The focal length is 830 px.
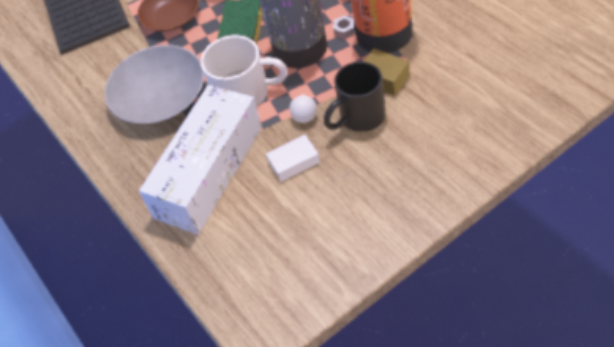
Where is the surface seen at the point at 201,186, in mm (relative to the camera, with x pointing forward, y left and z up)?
(1114, 143, -18)

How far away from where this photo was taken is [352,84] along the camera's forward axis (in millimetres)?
1220

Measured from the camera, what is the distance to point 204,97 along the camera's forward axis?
3.929 feet

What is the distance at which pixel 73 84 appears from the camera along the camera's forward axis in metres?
1.351

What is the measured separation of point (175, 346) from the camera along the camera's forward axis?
1978 mm

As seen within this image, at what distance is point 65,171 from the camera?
91.85 inches

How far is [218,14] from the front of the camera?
139.7 cm

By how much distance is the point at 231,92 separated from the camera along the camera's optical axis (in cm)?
119.6

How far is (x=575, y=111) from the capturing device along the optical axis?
3.884 ft

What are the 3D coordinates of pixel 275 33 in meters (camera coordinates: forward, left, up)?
(1.249, 0.048, 0.211)

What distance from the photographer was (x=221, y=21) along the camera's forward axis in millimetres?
1345
